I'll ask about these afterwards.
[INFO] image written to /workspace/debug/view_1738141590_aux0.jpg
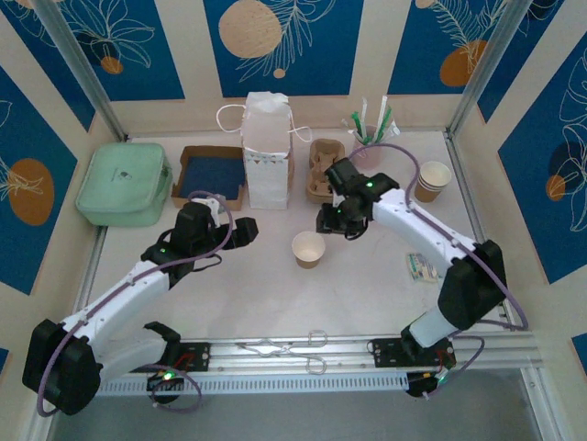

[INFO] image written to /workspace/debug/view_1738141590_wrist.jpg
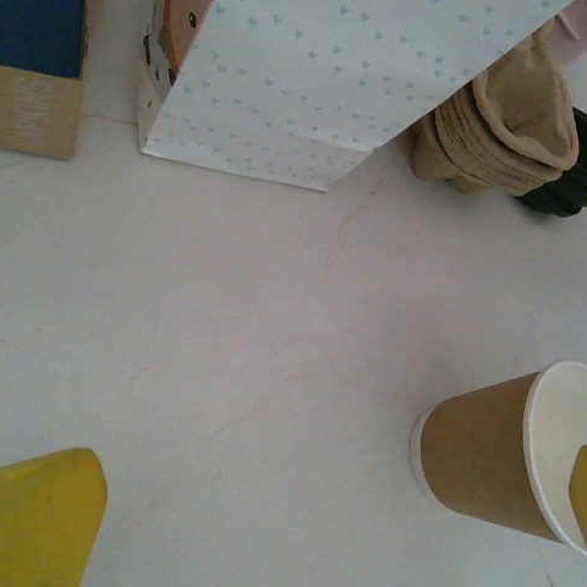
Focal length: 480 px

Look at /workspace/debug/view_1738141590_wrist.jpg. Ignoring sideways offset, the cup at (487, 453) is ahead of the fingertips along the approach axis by 102 mm.
